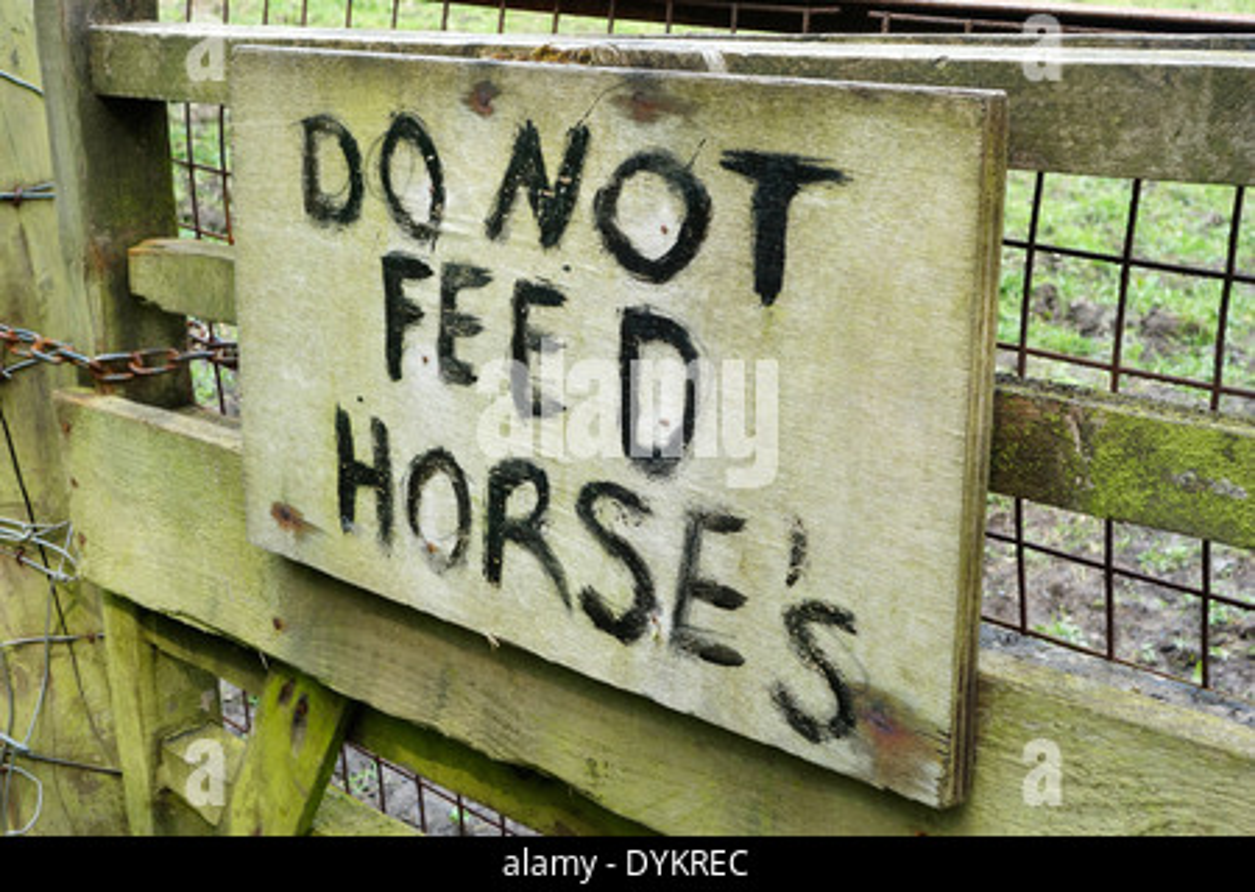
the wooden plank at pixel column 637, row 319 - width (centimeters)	56.0
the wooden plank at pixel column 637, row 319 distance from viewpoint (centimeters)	136.9
